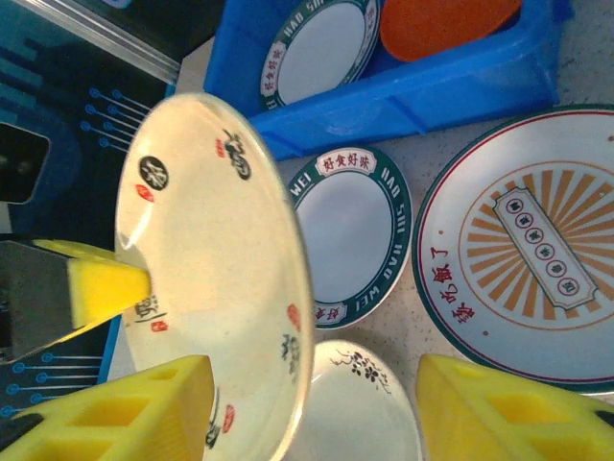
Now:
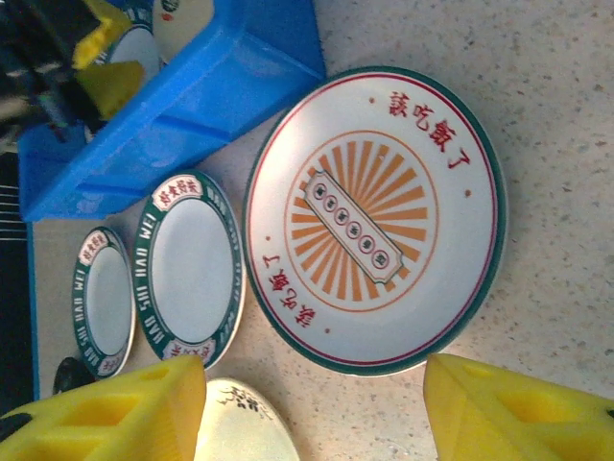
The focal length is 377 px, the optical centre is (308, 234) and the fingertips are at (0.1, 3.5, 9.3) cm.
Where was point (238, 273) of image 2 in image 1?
[396, 254]
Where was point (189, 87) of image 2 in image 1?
[444, 80]
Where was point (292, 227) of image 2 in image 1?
[470, 229]
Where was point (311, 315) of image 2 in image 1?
[469, 314]
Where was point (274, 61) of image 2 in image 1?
[533, 77]
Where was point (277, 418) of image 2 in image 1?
[399, 394]
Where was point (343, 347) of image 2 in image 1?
[501, 352]
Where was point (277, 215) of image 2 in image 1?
[457, 214]
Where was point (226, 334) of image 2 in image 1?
[365, 305]
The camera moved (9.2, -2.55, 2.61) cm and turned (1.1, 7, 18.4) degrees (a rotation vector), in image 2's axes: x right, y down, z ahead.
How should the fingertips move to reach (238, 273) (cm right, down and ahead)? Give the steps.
Same point in image 1: (396, 254)
Lens distortion: small
With the camera's turn undone = (396, 254) rotated by (-1.1, -7, -18.4) degrees = (352, 240)
Disparity in x = 352 - 238 = 114 px
Pixels from centre = 352 - 308 = 44 px
Depth = (focal length * move right - pixels from centre * move ahead) / disparity = (377 * 9.2 - 44 * 2.61) / 114 = (3468.4 - 114.84) / 114 = 3353.56 / 114 = 29.4 cm
Right of the camera = (x - centre x) * depth / focal length = (238 - 308) * 29.4 / 377 = -5.5 cm
Down from the camera = (y - centre y) * depth / focal length = (273 - 234) * 29.4 / 377 = 3.0 cm
Offset = (right, down, depth) - fingertips = (-5.5, 3.0, 29.4) - (0.1, 3.5, 9.3) = (-5.6, -0.5, 20.1) cm
Between the fingers? no
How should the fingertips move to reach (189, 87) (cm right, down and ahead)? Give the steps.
Same point in image 1: (444, 80)
Lens distortion: small
With the camera's turn undone = (444, 80) rotated by (-1.1, -7, -18.4) degrees = (342, 66)
Disparity in x = 342 - 189 = 153 px
Pixels from centre = 342 - 308 = 34 px
Depth = (focal length * move right - pixels from centre * move ahead) / disparity = (377 * 9.2 - 34 * 2.61) / 153 = (3468.4 - 88.74) / 153 = 3379.66 / 153 = 22.1 cm
Right of the camera = (x - centre x) * depth / focal length = (189 - 308) * 22.1 / 377 = -7.0 cm
Down from the camera = (y - centre y) * depth / focal length = (87 - 234) * 22.1 / 377 = -8.6 cm
Offset = (right, down, depth) - fingertips = (-7.0, -8.6, 22.1) - (0.1, 3.5, 9.3) = (-7.1, -12.1, 12.8) cm
Between the fingers? no
